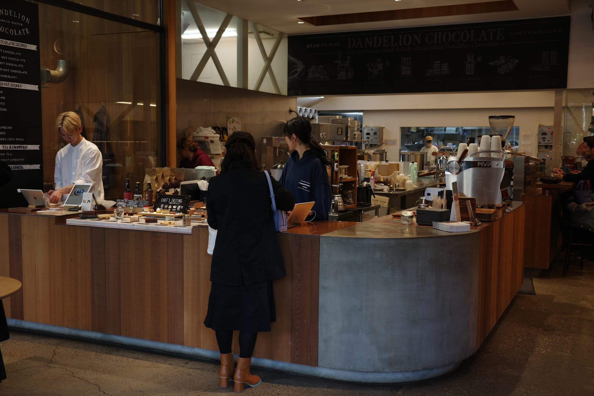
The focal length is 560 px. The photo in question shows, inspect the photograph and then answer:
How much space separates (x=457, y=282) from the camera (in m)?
3.38

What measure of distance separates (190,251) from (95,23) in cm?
343

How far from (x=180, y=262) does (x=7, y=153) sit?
2.14 m

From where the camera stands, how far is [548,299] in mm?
5434

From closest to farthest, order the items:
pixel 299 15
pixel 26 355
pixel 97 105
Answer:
pixel 26 355
pixel 97 105
pixel 299 15

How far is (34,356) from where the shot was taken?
379 centimetres

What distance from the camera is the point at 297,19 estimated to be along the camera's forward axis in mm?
8438

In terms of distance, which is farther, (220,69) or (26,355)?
(220,69)

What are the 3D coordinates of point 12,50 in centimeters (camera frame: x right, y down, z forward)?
(-242, -126, 475)

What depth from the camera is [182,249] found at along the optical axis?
367cm

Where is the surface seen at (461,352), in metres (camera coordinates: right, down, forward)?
(1.02, 0.96, 3.46)

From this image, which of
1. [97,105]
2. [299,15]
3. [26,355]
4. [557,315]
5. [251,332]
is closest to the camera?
[251,332]

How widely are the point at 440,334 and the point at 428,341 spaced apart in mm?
88

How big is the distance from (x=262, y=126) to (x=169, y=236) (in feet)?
19.9

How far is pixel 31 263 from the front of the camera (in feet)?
13.7

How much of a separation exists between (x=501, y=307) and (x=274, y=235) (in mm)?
2259

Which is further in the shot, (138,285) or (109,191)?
(109,191)

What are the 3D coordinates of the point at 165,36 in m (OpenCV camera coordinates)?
(-1.62, -1.99, 6.87)

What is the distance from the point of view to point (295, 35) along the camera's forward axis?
951cm

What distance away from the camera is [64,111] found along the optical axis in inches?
217

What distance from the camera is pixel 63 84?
548 centimetres

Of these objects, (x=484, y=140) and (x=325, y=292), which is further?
(x=484, y=140)

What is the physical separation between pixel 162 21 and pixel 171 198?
11.1 ft
